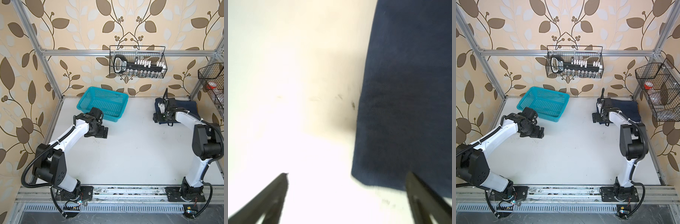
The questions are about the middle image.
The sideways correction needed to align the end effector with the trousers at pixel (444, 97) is 10.4 cm to the right.
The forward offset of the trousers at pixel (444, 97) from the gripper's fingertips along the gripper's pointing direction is 5.9 cm.
